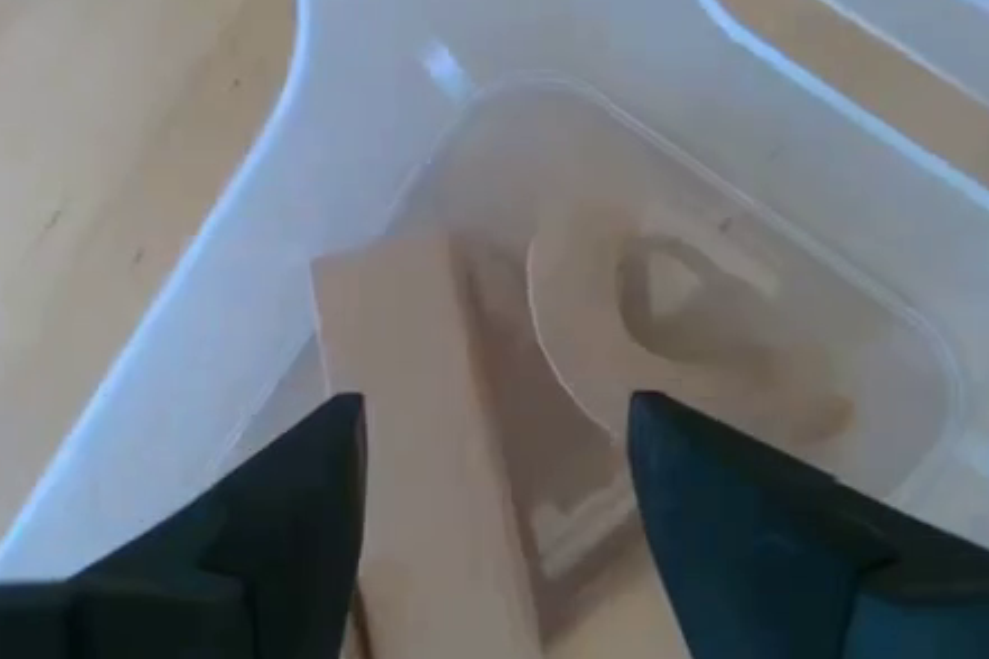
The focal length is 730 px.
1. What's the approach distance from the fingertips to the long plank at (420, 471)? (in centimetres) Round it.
2 centimetres.
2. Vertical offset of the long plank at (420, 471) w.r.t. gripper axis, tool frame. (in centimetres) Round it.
Down 2 centimetres.
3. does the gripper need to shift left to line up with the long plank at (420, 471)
Yes.
